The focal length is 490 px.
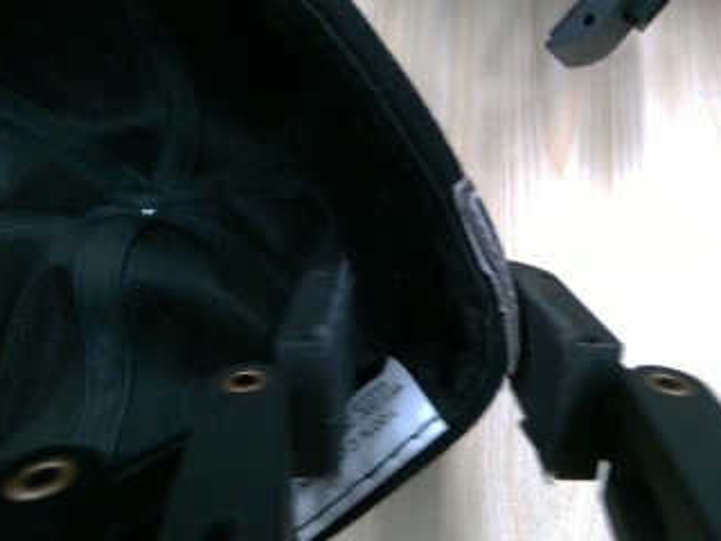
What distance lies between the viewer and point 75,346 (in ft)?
0.441

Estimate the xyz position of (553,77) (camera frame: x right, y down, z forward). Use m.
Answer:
(0.071, -0.071, 0.176)

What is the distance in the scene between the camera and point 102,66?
15.0cm

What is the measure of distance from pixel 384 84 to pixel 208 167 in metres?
0.094

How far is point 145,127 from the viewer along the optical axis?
5.95 inches

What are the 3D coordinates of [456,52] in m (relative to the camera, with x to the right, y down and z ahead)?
(0.037, -0.083, 0.184)

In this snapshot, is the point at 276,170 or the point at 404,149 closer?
the point at 404,149

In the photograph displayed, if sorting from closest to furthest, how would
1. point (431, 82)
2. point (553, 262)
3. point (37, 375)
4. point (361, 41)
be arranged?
point (361, 41) < point (37, 375) < point (553, 262) < point (431, 82)

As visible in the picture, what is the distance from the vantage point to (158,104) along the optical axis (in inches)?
5.86

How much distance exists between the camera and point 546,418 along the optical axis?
0.246ft

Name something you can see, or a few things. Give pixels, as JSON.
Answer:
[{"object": "band", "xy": [424, 327]}]

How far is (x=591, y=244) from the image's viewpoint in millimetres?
155

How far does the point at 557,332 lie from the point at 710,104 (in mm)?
149

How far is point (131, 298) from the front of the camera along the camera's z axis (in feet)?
0.439

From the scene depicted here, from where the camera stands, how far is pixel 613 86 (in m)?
0.172

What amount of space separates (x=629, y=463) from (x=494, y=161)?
0.405 feet

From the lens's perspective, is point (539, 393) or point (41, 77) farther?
point (41, 77)
